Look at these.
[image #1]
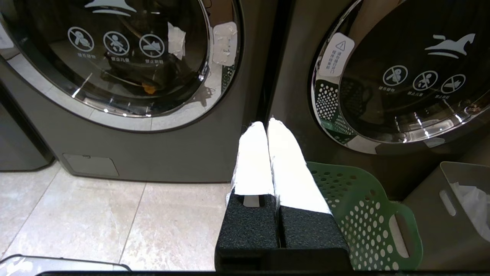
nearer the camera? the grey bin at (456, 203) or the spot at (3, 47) the spot at (3, 47)
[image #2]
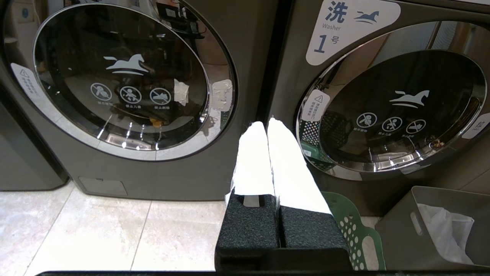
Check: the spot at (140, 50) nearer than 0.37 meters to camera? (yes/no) no
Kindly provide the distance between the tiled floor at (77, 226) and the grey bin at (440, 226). roughly 1.359 meters
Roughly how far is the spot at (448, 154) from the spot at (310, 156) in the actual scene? roughly 0.419 meters
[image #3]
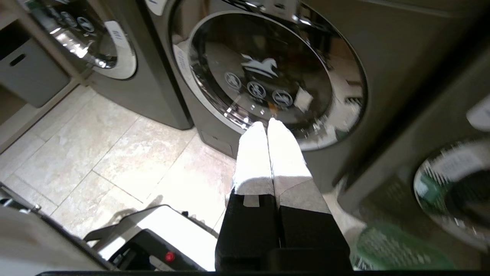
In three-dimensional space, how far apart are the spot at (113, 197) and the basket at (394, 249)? roughly 1.167 meters
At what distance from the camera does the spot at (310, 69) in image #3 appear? roughly 0.534 meters
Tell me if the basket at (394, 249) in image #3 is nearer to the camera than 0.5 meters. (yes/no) no
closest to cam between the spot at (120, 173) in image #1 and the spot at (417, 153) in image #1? the spot at (417, 153) in image #1
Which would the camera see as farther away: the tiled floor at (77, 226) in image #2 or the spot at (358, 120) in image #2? the tiled floor at (77, 226) in image #2
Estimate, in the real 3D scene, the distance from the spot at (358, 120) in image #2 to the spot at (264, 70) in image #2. roughly 0.287 meters
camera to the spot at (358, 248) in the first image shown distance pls roughly 0.719 meters
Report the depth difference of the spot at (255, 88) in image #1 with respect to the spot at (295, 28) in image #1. roughly 0.154 meters
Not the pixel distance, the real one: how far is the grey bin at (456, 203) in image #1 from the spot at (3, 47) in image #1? roughly 1.195 meters
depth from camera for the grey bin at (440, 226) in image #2 roughly 0.875 meters
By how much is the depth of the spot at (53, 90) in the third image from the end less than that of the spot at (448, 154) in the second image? 0.137 meters
